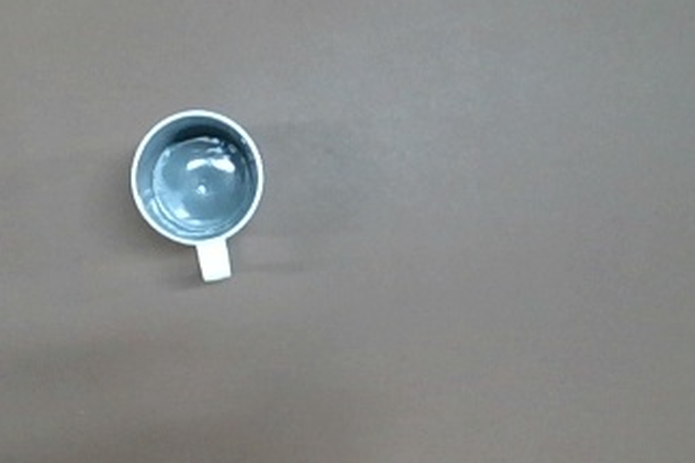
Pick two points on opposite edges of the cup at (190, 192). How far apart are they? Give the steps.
True size ≈ 8.7 cm
Edge pixels: (172, 240), (221, 116)
Size in pixels = √((221 − 172)² + (240 − 116)²) = 133 px
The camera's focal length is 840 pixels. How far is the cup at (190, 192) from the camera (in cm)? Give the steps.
Depth = focal length × true size / size in pixels = 840 × 8.7 / 133 = 54.9 cm
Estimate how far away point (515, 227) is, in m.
0.615
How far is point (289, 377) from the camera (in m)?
0.626
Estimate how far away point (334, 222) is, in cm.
61.5
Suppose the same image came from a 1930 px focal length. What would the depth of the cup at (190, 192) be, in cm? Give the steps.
Depth = focal length × true size / size in pixels = 1930 × 8.7 / 133 = 126.2 cm
